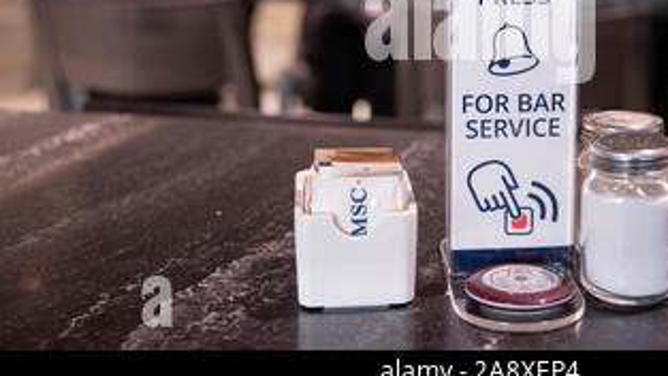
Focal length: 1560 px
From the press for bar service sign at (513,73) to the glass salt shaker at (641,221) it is nine centimetres.
